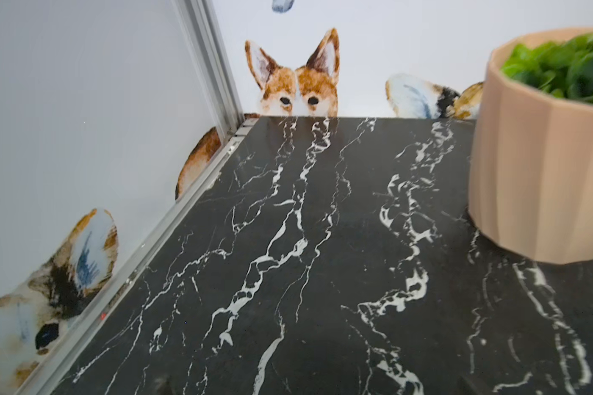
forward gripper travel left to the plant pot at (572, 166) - 3.7 in
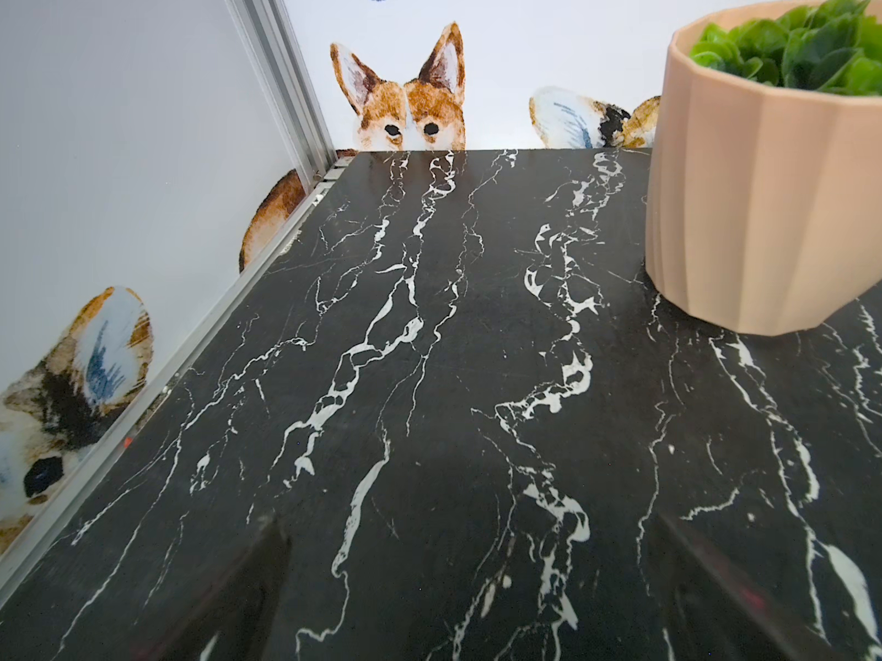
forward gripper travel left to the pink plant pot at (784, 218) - 3.5 in
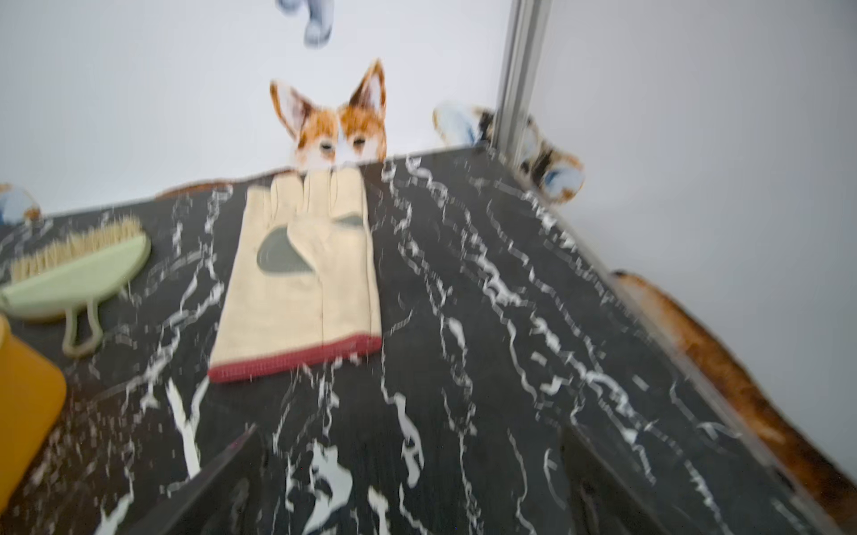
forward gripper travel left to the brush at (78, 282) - 7.3 in
